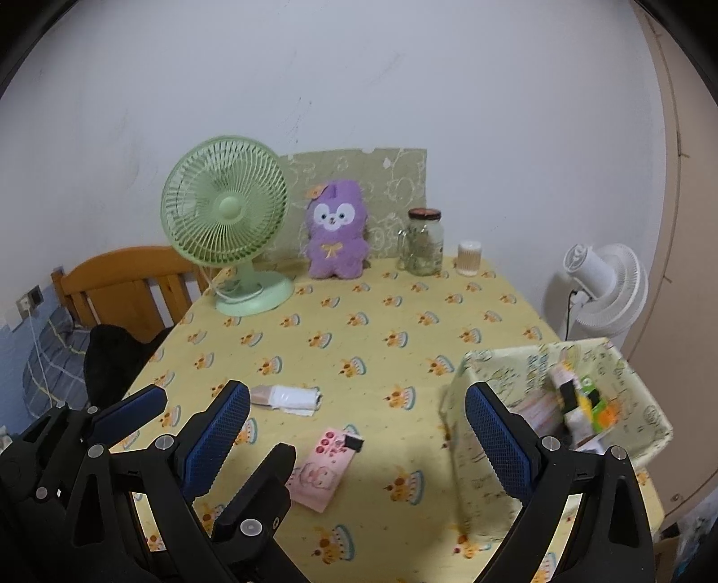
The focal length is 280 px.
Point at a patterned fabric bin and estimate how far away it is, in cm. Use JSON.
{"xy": [514, 373], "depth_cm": 23.1}
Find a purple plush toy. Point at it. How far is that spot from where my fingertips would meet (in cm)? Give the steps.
Where the fingertips would meet: at (359, 383), depth ~ 12.9 cm
Purple plush toy: at (337, 250), depth ~ 57.0 cm
Forward = object depth - fingertip depth = 57.0 - 12.9 = 44.1 cm
Right of the fingertips ~ -4.2 cm
Down from the fingertips ~ -15.6 cm
Total distance = sqrt(forward**2 + right**2 + down**2) = sqrt(44.1**2 + (-4.2)**2 + (-15.6)**2) = 47.0 cm
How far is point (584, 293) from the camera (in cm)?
56.7
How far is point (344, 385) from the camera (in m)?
0.337
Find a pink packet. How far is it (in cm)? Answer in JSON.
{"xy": [313, 482], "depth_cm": 21.6}
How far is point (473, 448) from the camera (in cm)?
17.4
